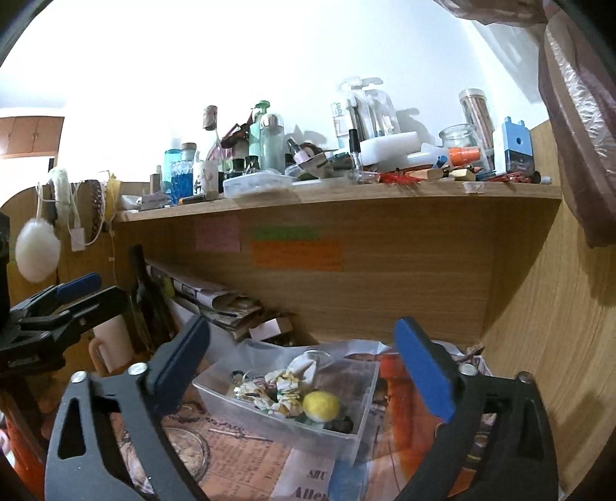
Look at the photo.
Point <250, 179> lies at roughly 239 millimeters from the camera.
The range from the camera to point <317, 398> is 257 millimeters.
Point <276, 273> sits 517 millimeters from the camera.
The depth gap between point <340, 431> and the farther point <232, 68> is 204 millimeters.
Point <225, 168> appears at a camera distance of 382 millimeters.
